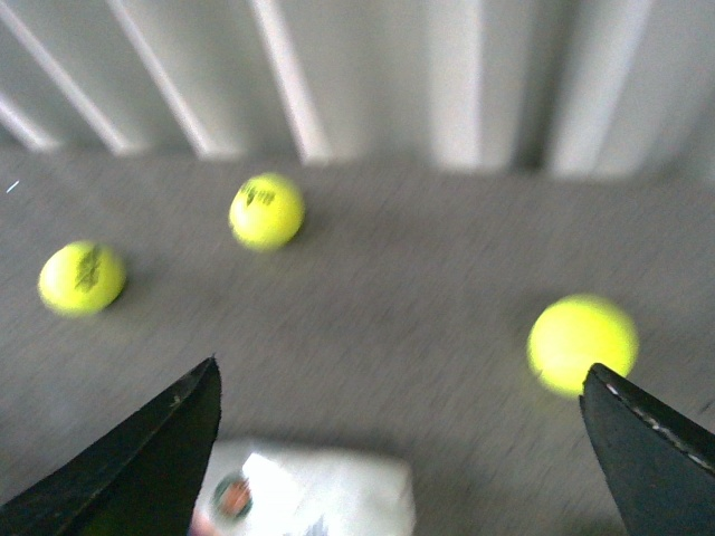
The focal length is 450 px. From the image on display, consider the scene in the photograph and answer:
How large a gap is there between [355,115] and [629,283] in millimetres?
313

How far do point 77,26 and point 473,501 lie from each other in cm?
60.2

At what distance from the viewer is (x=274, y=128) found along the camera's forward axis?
55.9 cm

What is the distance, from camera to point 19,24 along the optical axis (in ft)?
1.53

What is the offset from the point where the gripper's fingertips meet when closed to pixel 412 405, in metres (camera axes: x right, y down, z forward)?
(0.035, 0.082, 0.249)

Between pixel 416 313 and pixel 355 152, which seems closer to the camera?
pixel 416 313

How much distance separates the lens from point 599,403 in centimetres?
9.3

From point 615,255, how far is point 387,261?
20.6 centimetres

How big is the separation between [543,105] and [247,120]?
0.34 metres

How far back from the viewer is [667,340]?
34.4 cm

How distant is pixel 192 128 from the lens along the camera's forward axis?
1.769ft

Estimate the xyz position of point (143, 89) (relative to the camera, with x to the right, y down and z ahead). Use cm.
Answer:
(-26.5, -22.7, 54.5)

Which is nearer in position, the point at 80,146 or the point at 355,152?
the point at 355,152

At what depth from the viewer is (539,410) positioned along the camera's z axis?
330mm

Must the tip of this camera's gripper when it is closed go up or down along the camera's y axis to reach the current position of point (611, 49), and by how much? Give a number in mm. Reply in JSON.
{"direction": "up", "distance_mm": 196}

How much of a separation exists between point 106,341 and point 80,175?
29.5 centimetres

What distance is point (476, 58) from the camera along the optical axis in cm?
37.3

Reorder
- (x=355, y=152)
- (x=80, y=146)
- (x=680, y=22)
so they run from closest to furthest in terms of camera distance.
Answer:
(x=680, y=22), (x=355, y=152), (x=80, y=146)

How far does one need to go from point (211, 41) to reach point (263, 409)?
374mm

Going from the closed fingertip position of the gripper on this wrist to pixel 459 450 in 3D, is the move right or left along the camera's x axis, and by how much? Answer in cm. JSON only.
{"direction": "right", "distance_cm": 6.7}

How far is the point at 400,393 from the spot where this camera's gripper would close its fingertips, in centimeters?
26.8

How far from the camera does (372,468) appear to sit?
318 millimetres

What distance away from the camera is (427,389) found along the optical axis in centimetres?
35.5

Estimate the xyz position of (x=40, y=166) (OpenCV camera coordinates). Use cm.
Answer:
(-45.8, -15.4, 63.6)

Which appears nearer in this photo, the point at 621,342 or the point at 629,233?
the point at 621,342

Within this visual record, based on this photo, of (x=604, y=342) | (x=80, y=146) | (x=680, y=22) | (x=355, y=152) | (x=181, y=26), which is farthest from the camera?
(x=80, y=146)

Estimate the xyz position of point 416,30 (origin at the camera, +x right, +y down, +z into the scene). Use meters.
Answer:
(0.051, -0.215, 0.391)
